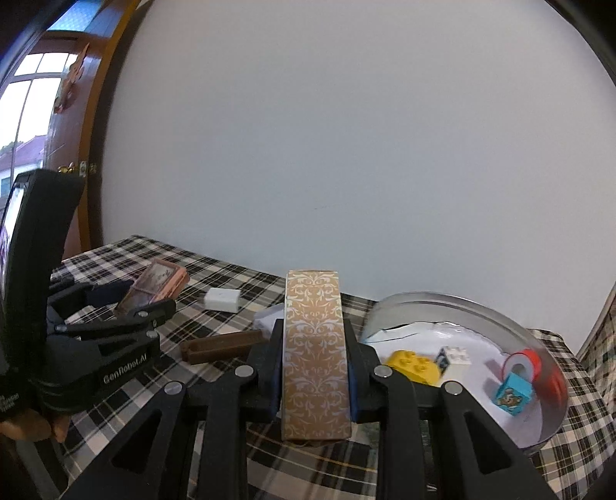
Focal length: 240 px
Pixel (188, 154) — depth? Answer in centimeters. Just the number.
44.3
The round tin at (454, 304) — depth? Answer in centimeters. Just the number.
30.3
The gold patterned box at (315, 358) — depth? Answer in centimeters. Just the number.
8.8
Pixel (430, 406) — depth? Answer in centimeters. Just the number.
6.1
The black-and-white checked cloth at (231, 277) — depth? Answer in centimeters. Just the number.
41.6
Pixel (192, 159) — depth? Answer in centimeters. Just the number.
44.4
